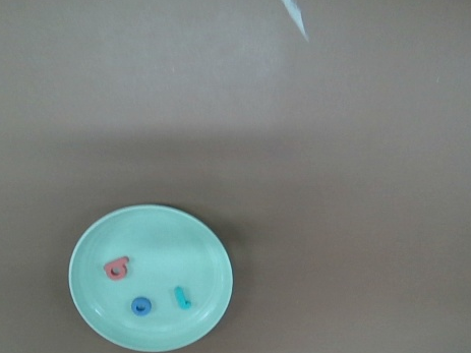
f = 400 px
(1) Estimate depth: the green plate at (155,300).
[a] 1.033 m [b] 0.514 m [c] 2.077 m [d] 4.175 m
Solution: b
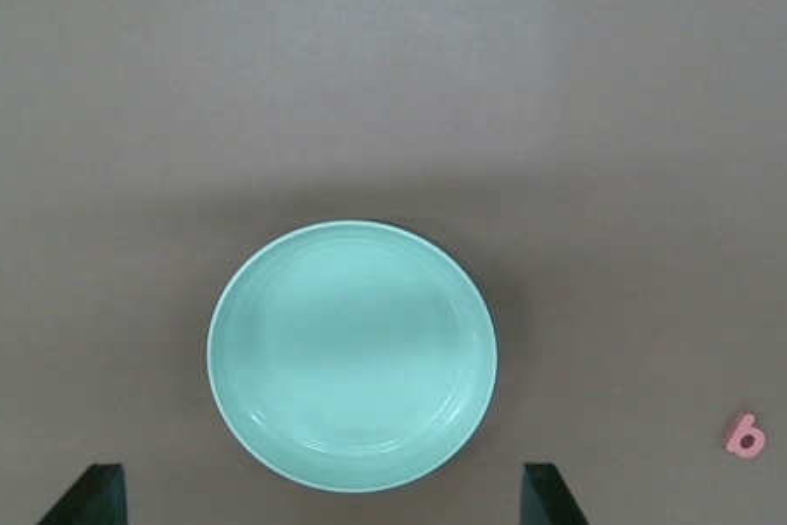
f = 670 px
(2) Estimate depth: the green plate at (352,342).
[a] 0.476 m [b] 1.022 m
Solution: a
